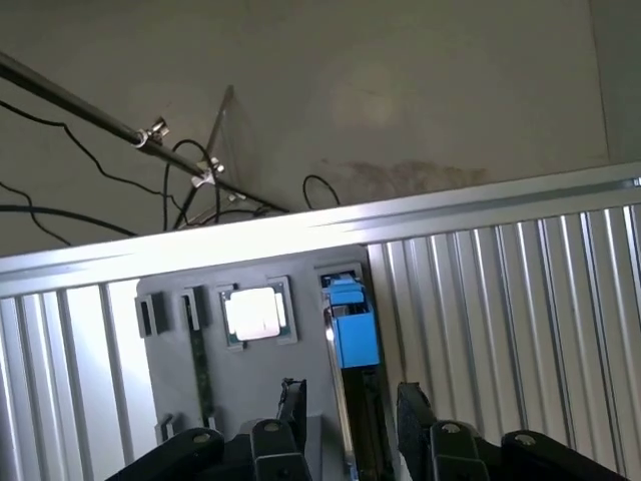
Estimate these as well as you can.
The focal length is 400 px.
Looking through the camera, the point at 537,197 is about 353 millimetres away.
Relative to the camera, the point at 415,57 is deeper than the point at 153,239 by 858 millimetres.
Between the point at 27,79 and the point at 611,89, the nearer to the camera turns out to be the point at 27,79.
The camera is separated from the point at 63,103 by 381 millimetres.
